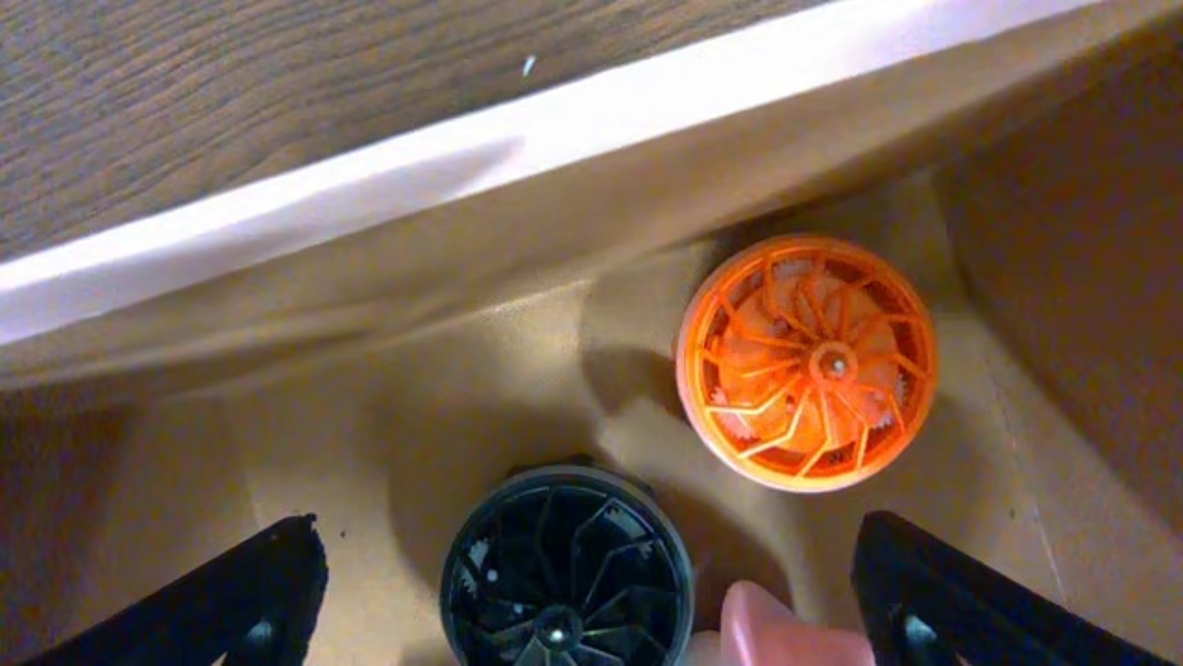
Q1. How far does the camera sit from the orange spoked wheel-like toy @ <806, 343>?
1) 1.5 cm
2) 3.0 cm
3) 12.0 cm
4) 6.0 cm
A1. 3

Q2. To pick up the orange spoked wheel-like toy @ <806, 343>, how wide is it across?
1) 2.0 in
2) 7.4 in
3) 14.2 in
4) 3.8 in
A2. 1

